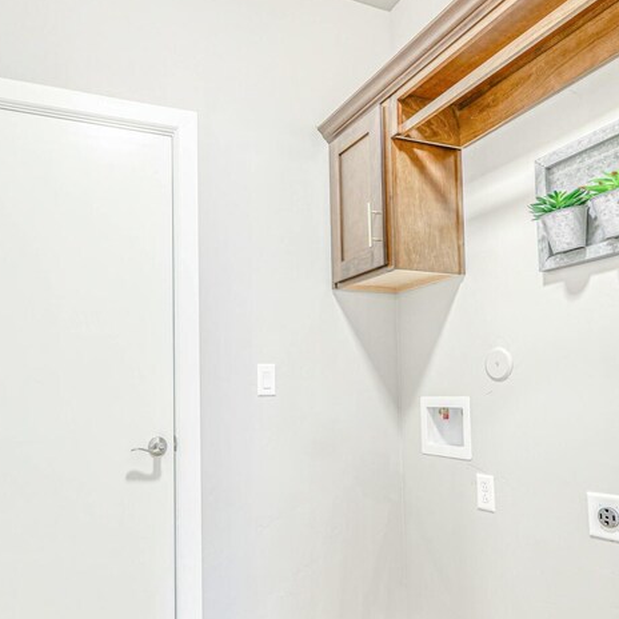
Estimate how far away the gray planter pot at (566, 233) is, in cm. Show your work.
Edge pixels: (563, 208), (563, 253)
Real size ~ 13.0 cm
Apparent size = 253 - 208 = 45 px
Focal length ~ 590 px
Distance from the camera = focal length * real size / apparent size = 590 * 13.0 / 45 = 170.4 cm
